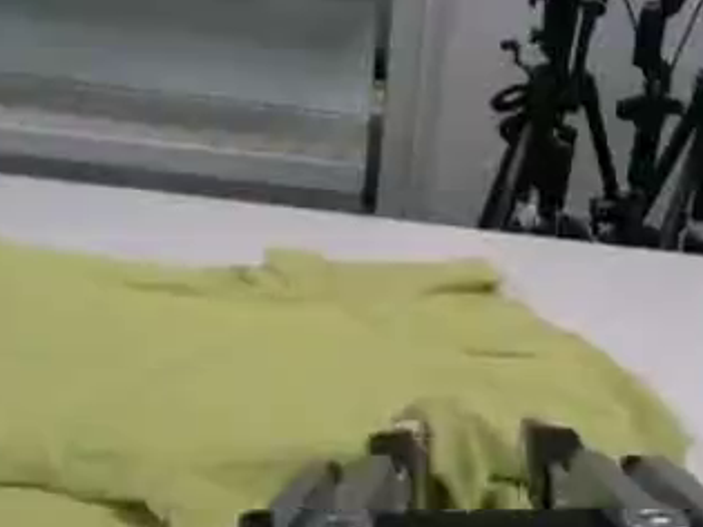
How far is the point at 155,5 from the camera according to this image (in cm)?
141.0

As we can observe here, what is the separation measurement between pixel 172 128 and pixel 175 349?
0.884 m

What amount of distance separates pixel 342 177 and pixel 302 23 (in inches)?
18.91

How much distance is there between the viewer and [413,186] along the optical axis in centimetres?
154.2

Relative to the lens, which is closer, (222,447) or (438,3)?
(222,447)

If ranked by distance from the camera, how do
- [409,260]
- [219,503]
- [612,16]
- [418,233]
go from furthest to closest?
[612,16] > [418,233] > [409,260] > [219,503]

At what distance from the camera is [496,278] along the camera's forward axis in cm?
47.2

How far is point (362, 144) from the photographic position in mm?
1173

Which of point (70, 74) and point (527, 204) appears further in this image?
point (70, 74)

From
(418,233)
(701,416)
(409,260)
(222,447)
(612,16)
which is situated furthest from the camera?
(612,16)

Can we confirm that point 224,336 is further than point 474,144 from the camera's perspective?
No

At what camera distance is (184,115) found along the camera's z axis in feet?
4.210

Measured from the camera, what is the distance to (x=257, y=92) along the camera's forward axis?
1.431 meters

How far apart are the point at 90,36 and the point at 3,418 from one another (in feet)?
4.193

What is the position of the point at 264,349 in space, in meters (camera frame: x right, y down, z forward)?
(-0.042, 0.043, 0.376)

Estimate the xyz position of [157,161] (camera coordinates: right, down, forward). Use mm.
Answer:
(-263, -139, 1074)

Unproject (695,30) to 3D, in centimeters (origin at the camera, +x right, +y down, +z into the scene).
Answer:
(61.7, -42.1, 126.8)

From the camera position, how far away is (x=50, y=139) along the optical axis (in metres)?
1.104

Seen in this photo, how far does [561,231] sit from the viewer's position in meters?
1.051

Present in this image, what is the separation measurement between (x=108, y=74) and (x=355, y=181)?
0.676 meters

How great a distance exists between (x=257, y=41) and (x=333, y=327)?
1102 millimetres

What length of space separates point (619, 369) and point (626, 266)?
205mm

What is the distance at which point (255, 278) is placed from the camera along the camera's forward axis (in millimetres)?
452
